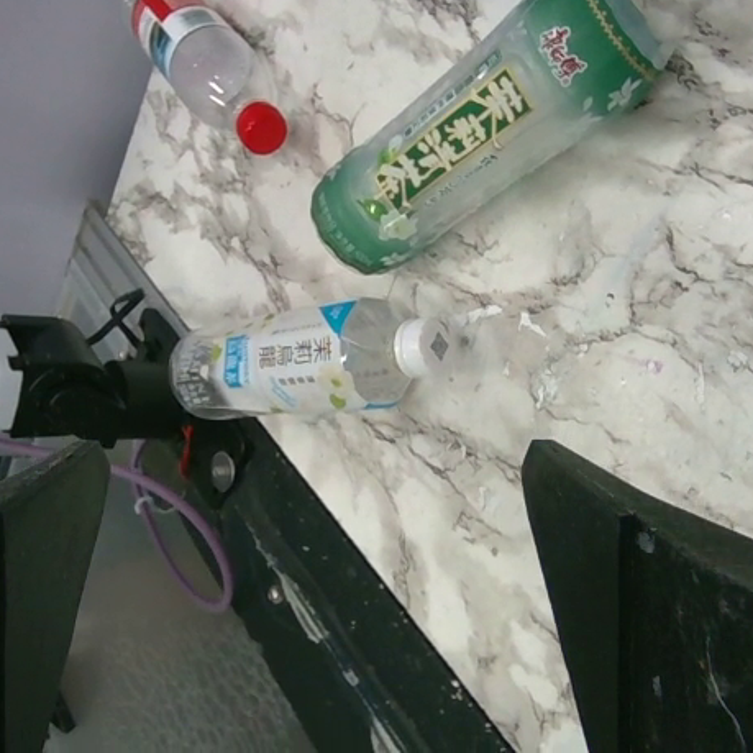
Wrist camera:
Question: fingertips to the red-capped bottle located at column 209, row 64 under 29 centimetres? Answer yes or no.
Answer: No.

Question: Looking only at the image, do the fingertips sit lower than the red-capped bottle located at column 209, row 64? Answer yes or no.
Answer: Yes.

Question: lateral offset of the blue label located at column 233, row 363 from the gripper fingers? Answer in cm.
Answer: Seen from the wrist camera, the blue label located at column 233, row 363 is offset from the fingertips by 5.7 centimetres to the left.

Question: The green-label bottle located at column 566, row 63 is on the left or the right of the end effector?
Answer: Compared with the jaws, the green-label bottle located at column 566, row 63 is off to the right.

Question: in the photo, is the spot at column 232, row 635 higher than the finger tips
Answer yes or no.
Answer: No.

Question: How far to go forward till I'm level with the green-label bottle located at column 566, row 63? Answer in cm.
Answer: In the pointing direction, the distance still to close between the jaws and the green-label bottle located at column 566, row 63 is 18.7 centimetres.

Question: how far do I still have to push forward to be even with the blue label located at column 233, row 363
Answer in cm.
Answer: Projected onto the approach axis, the distance from the fingertips to the blue label located at column 233, row 363 comes to 19.6 centimetres.

